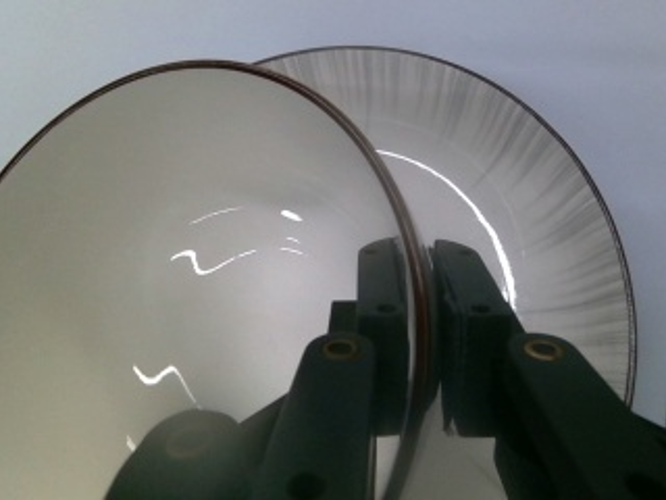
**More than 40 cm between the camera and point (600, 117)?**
No.

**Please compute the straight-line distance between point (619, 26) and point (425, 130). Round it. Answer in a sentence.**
Measured point to point, point (619, 26) and point (425, 130) are 9 cm apart.

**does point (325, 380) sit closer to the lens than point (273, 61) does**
Yes.

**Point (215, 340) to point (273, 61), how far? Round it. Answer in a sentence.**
Measured in 3D, the distance from point (215, 340) to point (273, 61) is 10 cm.

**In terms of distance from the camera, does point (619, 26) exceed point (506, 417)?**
Yes.

